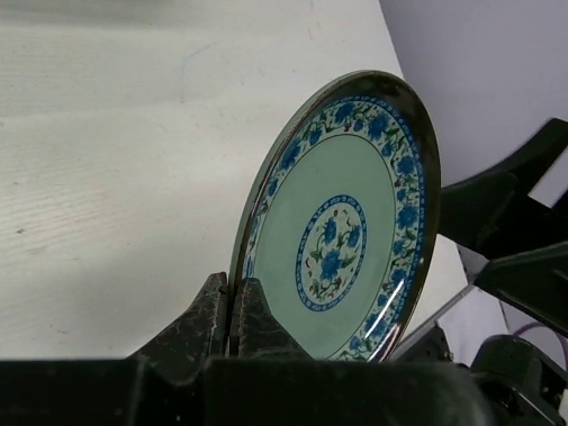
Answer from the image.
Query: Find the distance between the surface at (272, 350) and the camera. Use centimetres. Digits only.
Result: 8.2
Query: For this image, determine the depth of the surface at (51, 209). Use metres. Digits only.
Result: 0.276
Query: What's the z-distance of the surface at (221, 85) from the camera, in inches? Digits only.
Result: 15.9
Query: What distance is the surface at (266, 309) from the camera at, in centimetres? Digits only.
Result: 10.9
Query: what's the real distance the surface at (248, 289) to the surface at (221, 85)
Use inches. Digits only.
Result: 12.4
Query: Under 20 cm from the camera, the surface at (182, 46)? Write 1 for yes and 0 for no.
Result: 0
